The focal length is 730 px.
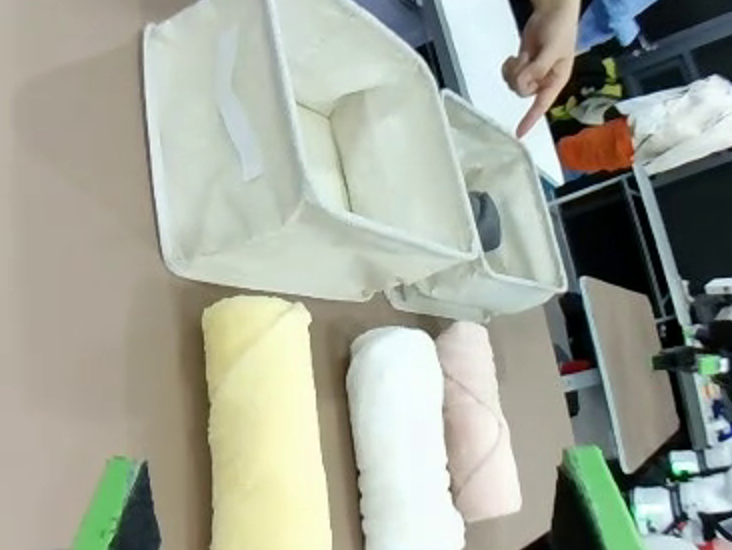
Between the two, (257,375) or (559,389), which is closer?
(257,375)

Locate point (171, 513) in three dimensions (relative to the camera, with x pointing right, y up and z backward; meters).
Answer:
(-0.125, -0.154, -0.439)

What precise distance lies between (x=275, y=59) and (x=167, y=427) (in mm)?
260

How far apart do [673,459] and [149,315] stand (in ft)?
7.49

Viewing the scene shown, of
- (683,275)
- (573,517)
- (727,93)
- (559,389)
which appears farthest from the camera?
(683,275)

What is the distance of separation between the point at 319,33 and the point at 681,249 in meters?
3.92

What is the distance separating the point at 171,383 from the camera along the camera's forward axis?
47.7 centimetres

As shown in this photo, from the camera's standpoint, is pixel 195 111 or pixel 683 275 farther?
pixel 683 275

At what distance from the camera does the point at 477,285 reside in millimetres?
754

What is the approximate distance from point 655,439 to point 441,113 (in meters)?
2.00

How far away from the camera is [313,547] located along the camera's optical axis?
0.44 m

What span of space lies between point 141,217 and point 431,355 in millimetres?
286

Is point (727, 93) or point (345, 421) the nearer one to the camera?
point (345, 421)

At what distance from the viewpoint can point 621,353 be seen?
2217 mm

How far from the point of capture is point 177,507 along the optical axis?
1.465 ft

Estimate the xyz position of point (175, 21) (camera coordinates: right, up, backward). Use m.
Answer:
(-0.155, 0.207, -0.554)

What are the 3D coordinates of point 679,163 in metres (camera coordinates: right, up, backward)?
(1.372, 0.486, -2.956)

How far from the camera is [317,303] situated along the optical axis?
655 millimetres

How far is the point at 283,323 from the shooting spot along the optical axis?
0.49m

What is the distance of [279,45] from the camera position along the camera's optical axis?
0.48 metres

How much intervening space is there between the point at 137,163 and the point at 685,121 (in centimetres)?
283.1

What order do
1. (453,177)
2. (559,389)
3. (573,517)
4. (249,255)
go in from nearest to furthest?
(573,517) < (249,255) < (453,177) < (559,389)

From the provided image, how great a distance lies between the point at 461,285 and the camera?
29.30 inches
